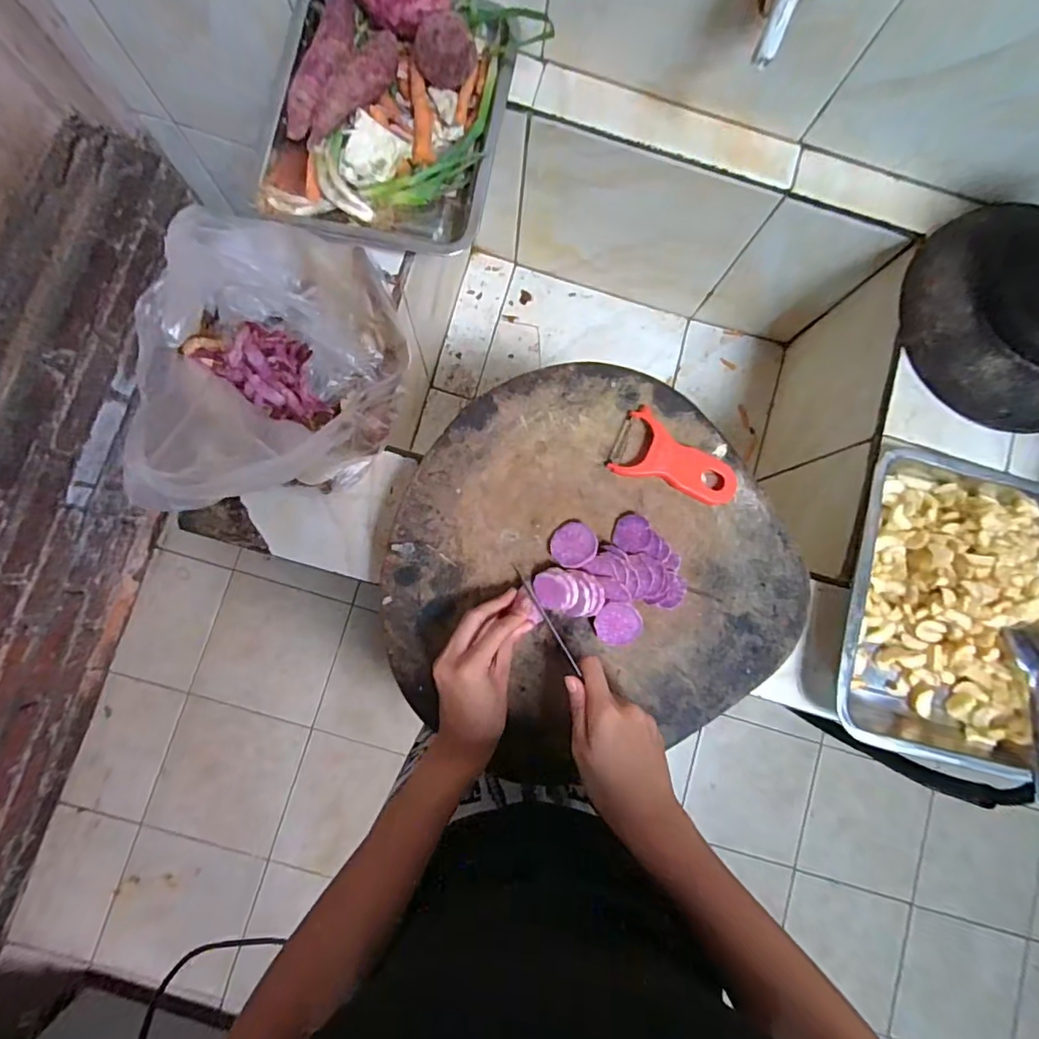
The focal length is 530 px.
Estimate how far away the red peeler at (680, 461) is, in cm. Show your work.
Opposite edges: (630, 412), (734, 497)
Real size ~ 12.2 cm
Apparent size = sqrt((734 - 630)**2 + (497 - 412)**2) = 134 px
Distance = focal length * real size / apparent size = 530 * 12.2 / 134 = 48.3 cm
